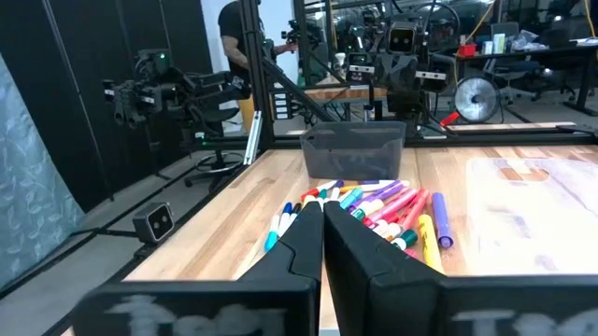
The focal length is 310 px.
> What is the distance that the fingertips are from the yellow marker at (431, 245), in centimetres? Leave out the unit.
30.7
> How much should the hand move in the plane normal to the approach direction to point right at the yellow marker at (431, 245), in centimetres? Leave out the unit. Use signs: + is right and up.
15.0, -16.4
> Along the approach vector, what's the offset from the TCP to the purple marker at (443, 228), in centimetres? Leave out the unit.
23.4
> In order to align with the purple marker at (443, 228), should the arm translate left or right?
right
